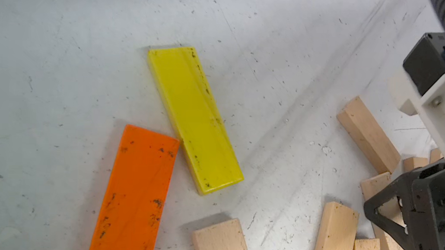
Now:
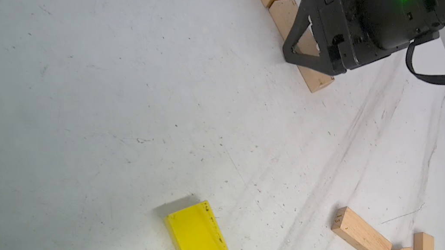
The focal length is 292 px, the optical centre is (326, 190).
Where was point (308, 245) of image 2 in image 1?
[309, 131]
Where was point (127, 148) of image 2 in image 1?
out of view
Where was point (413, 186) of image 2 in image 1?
hidden
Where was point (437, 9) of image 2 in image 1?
moved
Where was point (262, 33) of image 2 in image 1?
out of view
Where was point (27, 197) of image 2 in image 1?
out of view
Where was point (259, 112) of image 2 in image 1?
out of view
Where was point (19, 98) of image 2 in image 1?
out of view
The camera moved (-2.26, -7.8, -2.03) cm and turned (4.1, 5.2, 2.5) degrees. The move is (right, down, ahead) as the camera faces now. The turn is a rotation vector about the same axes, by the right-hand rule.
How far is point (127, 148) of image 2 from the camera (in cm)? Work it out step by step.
Same point in image 1: out of view, so can't triangulate
Depth by eye ~ 19.7 cm
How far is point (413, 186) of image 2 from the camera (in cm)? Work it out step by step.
Same point in image 1: hidden, so can't triangulate
Depth by eye ~ 40.1 cm
